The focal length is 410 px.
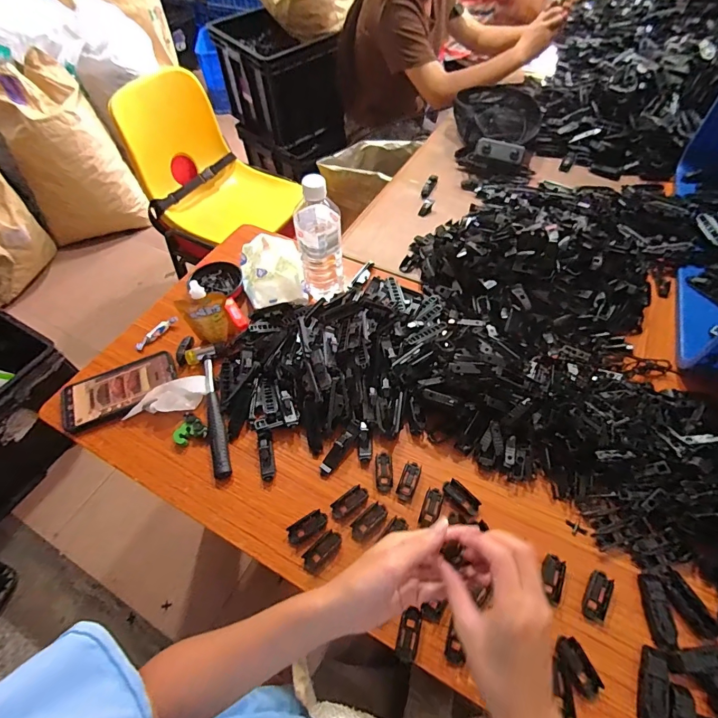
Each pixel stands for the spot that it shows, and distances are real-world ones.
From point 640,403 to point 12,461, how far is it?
1.724m

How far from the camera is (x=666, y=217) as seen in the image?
0.777 m

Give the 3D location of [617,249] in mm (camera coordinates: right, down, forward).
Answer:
(446, -188, 700)

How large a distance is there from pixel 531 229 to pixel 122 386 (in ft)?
2.286

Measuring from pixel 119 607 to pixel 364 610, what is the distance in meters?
1.017

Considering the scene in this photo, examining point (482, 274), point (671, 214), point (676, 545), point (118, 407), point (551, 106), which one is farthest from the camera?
point (551, 106)

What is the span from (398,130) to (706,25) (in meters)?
0.911

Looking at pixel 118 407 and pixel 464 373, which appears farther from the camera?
pixel 118 407

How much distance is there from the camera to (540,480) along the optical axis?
0.515 meters

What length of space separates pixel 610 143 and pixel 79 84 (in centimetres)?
191.2

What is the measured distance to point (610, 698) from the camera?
1.268 ft

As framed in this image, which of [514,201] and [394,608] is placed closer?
[394,608]

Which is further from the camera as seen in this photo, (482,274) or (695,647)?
(482,274)

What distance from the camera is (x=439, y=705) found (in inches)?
18.94

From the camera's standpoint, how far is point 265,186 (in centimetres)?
140.0

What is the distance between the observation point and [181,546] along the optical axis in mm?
1076

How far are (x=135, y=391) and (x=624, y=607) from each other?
2.240 feet

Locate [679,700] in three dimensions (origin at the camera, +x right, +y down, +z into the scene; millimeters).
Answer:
(303, 323, 379)

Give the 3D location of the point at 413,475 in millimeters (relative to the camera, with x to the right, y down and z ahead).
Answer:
(71, 152, 526)

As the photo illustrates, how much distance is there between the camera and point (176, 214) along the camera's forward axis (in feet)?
4.065

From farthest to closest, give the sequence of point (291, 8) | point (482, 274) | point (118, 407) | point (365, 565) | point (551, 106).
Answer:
point (291, 8)
point (551, 106)
point (482, 274)
point (118, 407)
point (365, 565)

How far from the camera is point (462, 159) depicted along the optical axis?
0.948 meters

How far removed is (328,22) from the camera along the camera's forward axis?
1512 mm
